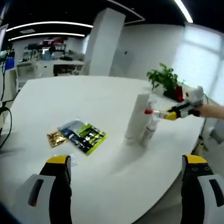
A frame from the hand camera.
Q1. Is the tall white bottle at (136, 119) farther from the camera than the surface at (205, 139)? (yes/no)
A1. no

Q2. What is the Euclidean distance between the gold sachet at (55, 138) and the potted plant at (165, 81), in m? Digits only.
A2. 1.036

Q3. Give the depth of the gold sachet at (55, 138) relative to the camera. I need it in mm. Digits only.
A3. 300

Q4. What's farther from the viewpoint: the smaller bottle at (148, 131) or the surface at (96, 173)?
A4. smaller bottle at (148, 131)

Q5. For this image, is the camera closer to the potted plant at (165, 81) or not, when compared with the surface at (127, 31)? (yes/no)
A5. yes

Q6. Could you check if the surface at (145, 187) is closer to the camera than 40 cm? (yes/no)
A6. yes

